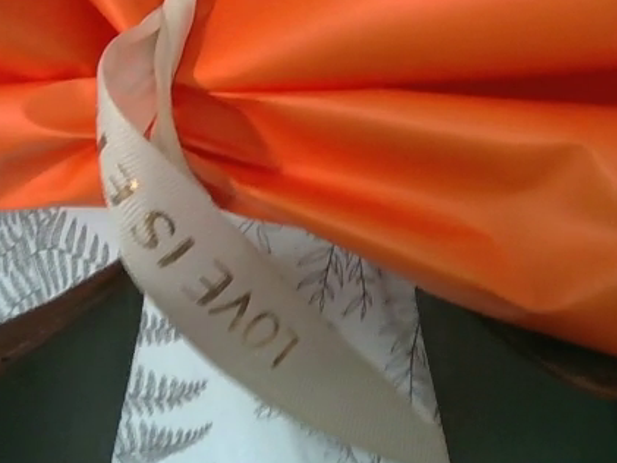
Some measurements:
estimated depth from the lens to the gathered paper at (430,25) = 3.5 inches
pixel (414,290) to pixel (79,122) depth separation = 1.1 inches
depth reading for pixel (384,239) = 4.1 inches
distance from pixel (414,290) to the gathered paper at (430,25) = 3.3 inches
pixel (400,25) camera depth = 3.6 inches
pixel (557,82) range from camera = 3.7 inches
